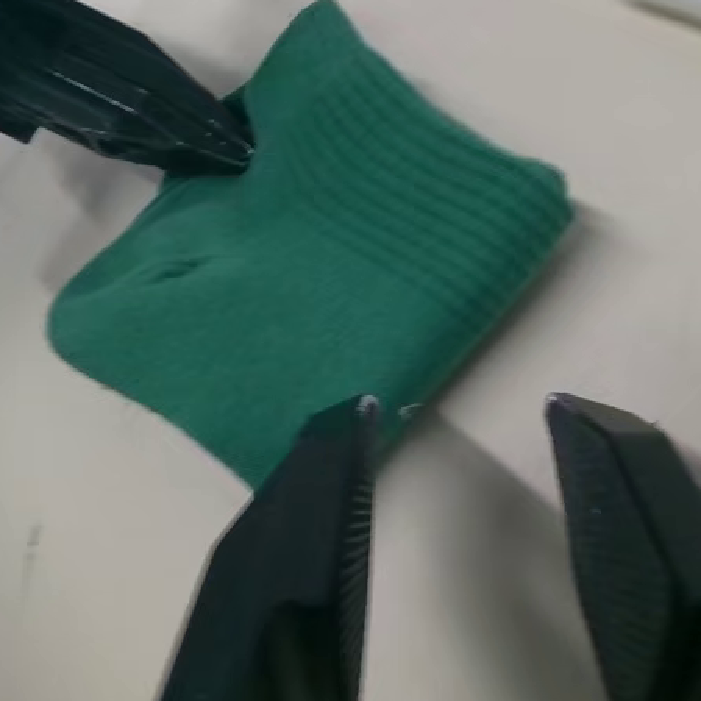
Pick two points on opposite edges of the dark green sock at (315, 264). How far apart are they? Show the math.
Real size ~ 8.6 cm
Edges: (178, 424), (444, 114)
Size in the image = sqrt((444 - 178)**2 + (424 - 114)**2) = 408 px
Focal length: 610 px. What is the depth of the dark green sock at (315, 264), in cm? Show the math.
Distance = focal length * real size / size in the image = 610 * 8.6 / 408 = 12.9 cm
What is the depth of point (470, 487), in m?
0.112
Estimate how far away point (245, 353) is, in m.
0.130
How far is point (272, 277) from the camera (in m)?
0.137
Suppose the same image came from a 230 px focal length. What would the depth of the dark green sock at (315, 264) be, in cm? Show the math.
Distance = focal length * real size / size in the image = 230 * 8.6 / 408 = 4.8 cm
